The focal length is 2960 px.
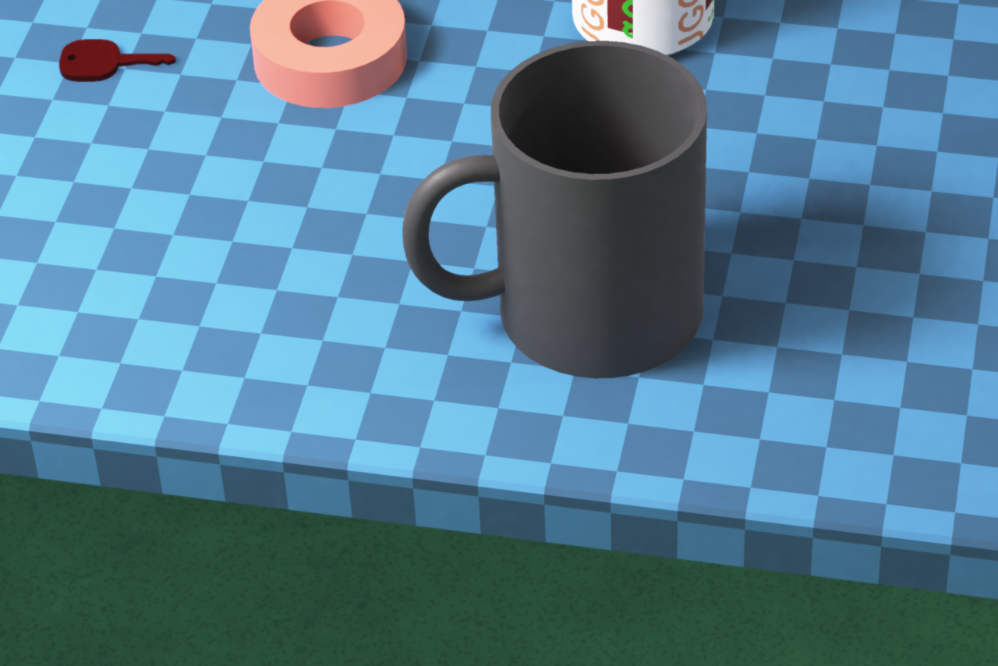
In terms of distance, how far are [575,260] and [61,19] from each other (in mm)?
324

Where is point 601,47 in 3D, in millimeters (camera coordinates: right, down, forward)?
(38, -107, 1107)

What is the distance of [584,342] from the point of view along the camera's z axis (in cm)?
110.9

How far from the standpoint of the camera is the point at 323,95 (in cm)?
123.8

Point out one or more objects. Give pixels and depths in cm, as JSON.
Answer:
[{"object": "key", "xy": [102, 60], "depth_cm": 126.5}]

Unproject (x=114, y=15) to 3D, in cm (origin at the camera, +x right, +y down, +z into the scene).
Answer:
(-16.8, -13.9, 129.3)

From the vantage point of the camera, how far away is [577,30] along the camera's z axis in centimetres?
127.4

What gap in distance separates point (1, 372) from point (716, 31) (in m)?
0.34

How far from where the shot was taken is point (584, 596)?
1857mm

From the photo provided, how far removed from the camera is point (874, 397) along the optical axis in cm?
110.9

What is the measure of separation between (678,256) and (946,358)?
0.11m

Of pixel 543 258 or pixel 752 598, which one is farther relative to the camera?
pixel 752 598

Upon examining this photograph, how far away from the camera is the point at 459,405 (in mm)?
1114

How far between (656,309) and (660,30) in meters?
0.18

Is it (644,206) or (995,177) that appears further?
(995,177)

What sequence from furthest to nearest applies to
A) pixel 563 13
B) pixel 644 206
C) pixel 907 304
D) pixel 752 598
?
pixel 752 598
pixel 563 13
pixel 907 304
pixel 644 206

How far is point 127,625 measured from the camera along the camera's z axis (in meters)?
1.85

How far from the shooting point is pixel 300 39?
127.0 centimetres
